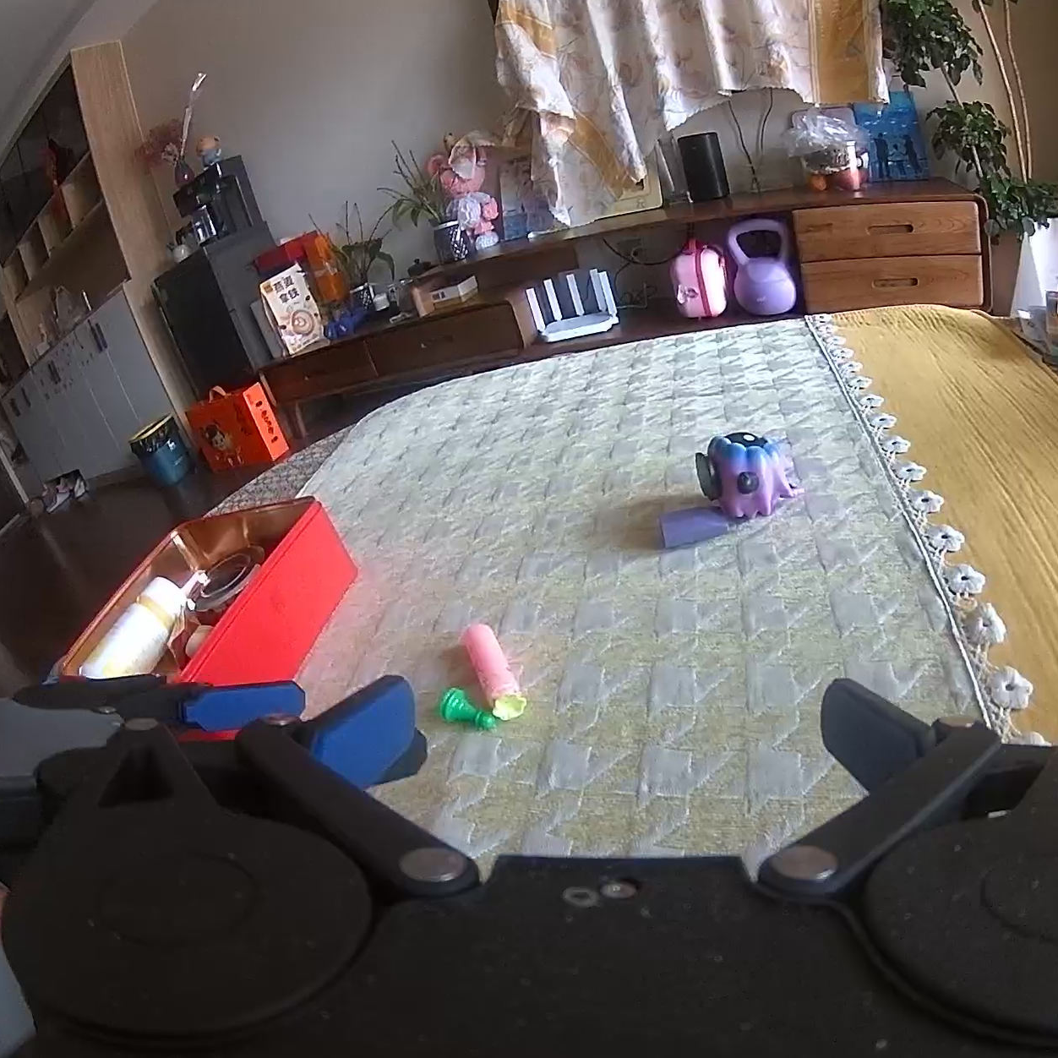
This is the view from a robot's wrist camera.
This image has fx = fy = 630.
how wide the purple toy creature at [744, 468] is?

The real width of the purple toy creature at [744, 468] is roughly 5.0 centimeters.

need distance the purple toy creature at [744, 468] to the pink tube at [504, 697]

The vector from the purple toy creature at [744, 468] to the pink tube at [504, 697] has a length of 16.9 centimeters.

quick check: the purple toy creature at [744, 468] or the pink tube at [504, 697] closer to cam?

The purple toy creature at [744, 468] and the pink tube at [504, 697] differ in depth, and the closer of them is the pink tube.

